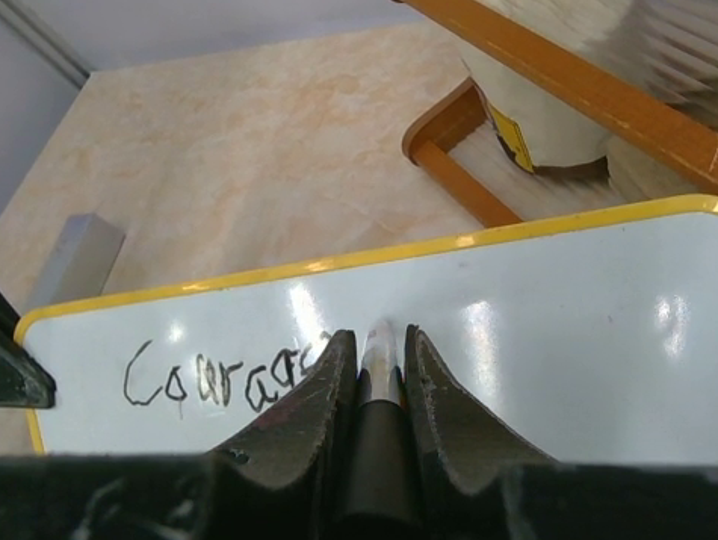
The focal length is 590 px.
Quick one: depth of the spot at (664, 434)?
19.4cm.
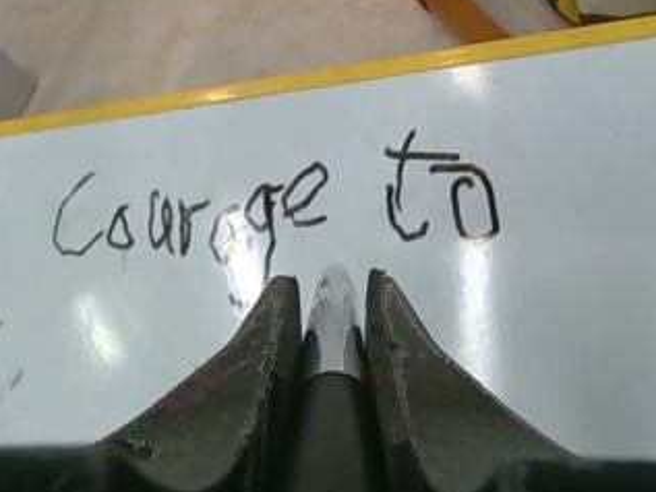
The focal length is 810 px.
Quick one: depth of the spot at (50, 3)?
70.6cm.
